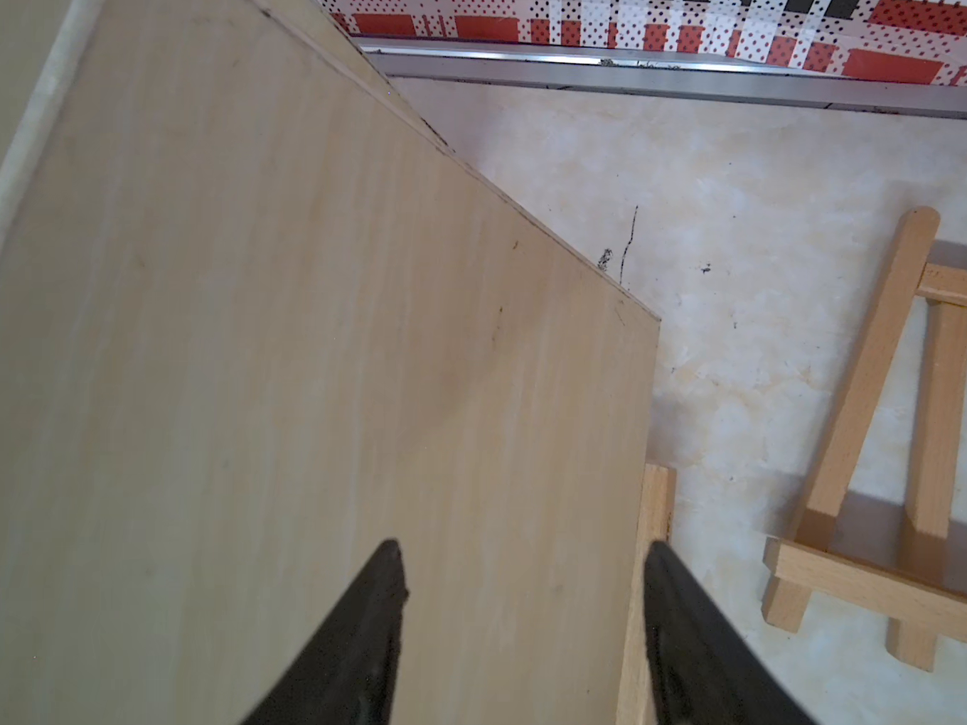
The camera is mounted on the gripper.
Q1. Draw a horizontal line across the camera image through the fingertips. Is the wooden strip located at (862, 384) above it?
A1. Yes

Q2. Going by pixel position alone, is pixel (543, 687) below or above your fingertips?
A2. Below

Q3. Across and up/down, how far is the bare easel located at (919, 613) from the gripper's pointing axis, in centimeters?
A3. Right: 23 cm and down: 18 cm

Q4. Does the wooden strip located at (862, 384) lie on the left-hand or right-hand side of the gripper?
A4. Right

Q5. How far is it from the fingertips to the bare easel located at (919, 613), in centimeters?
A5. About 30 cm

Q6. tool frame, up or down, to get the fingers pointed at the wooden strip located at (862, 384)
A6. Down

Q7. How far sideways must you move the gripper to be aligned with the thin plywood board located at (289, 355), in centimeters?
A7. Left: 6 cm

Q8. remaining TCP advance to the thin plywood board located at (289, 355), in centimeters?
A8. About 4 cm

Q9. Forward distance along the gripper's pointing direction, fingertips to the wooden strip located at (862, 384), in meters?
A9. About 0.20 m

